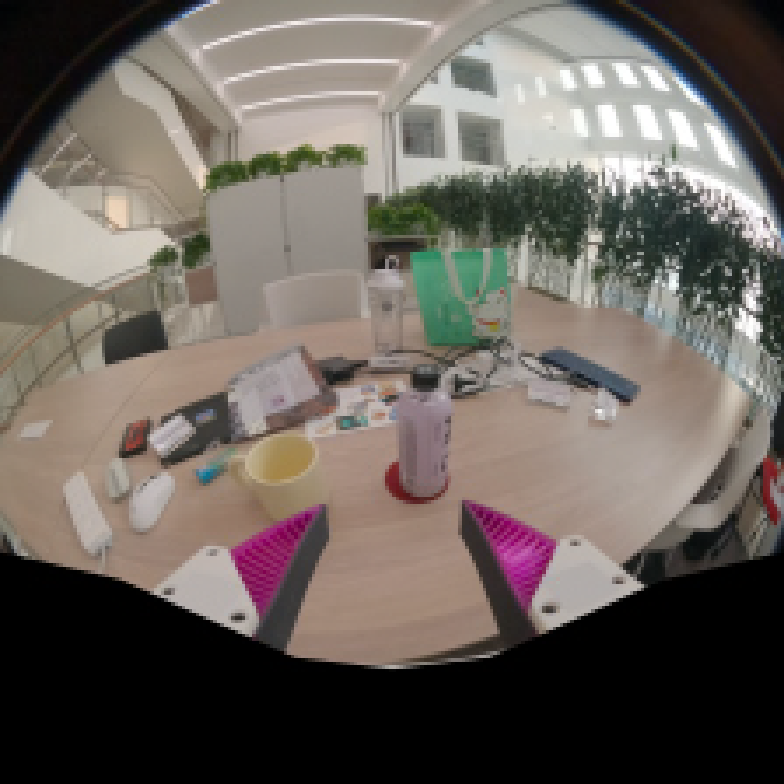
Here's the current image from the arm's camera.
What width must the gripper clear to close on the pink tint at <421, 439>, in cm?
approximately 5.2 cm

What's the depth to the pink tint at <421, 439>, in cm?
approximately 31.7 cm

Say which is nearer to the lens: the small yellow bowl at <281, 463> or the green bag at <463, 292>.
the small yellow bowl

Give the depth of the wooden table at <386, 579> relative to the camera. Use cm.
approximately 28.6 cm

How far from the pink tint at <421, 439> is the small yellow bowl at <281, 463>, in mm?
approximately 206 mm

